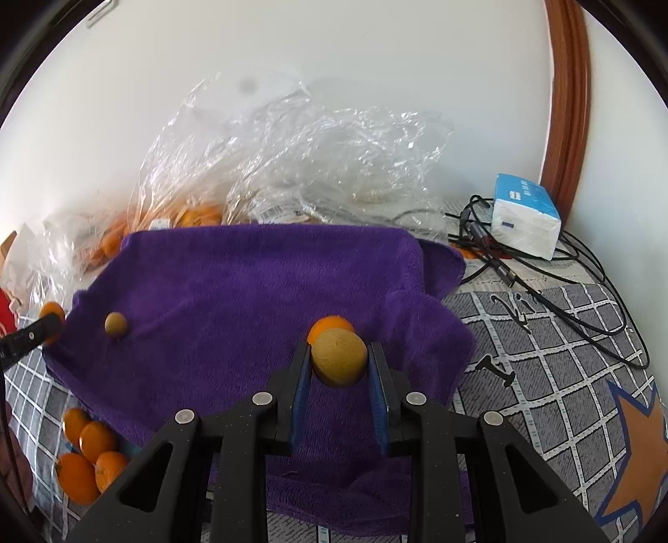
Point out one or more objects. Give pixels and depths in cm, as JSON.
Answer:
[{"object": "purple towel", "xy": [250, 292], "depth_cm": 21.4}, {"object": "tan round fruit", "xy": [339, 356], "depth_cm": 10.1}]

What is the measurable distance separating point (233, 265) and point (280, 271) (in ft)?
0.180

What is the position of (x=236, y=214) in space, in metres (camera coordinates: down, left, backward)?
(-0.078, 0.114, -0.264)

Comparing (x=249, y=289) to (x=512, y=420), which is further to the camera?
(x=249, y=289)

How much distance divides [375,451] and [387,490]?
0.039 m

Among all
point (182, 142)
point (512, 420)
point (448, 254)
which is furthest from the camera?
point (182, 142)

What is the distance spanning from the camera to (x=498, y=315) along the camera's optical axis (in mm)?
181

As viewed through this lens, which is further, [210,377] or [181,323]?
[181,323]

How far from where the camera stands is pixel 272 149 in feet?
0.927

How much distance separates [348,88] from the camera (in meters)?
0.271

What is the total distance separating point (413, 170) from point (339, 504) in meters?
0.312

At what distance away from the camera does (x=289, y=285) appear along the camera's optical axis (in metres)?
0.218

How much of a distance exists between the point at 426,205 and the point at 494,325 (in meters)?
0.168

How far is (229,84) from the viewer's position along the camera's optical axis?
0.827ft

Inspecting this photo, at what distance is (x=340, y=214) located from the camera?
0.254m

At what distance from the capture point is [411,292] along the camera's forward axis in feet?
0.527

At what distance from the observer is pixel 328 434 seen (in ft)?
0.412

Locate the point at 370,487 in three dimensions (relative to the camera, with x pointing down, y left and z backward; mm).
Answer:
(87, -13, -85)
